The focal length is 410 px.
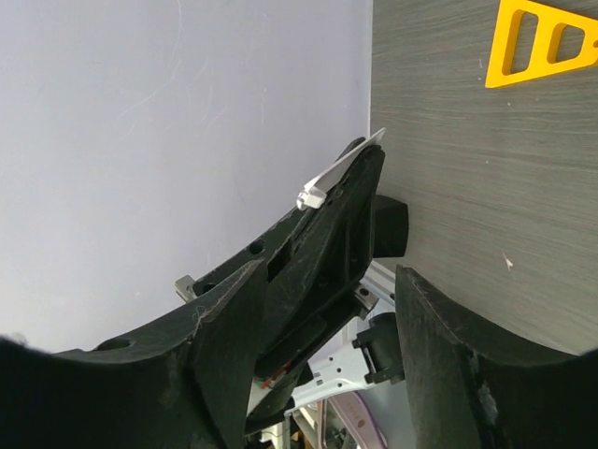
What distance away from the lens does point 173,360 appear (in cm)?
6.6

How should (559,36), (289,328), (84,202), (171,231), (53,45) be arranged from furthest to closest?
(171,231)
(84,202)
(53,45)
(559,36)
(289,328)

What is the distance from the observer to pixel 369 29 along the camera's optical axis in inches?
26.39

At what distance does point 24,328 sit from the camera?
2.149 feet

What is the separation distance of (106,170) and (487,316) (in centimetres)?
58.5

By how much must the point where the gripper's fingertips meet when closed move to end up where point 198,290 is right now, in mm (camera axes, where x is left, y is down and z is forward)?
(62, 16, 62)

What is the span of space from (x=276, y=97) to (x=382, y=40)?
0.651ft

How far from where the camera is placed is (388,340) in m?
0.509

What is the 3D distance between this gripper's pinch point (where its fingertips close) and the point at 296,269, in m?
0.059

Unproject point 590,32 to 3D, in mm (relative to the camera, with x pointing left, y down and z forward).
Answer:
(-261, -172, 335)

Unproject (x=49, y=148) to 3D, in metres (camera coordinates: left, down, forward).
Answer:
(0.346, -0.107, 0.597)

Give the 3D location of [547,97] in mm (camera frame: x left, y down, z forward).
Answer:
(-260, -133, 398)

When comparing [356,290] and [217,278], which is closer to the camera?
[217,278]

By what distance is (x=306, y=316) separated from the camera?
21.5cm

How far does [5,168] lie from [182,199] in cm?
23.3

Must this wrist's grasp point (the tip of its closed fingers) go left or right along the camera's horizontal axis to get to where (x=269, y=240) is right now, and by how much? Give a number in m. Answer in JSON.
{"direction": "left", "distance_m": 0.027}

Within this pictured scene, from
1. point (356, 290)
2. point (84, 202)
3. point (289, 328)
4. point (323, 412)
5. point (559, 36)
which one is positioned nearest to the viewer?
point (289, 328)

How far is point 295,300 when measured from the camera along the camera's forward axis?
201 millimetres

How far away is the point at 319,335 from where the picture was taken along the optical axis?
8.78 inches

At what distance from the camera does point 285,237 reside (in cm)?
21.4

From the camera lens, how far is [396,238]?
638mm

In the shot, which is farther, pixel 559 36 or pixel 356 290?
pixel 559 36

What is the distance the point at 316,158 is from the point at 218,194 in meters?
0.190

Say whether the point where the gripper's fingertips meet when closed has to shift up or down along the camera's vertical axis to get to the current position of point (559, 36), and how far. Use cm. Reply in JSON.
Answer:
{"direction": "up", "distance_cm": 20.2}

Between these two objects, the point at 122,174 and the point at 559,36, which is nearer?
the point at 559,36

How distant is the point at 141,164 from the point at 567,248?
59.1 cm

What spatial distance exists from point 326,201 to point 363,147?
0.034 meters
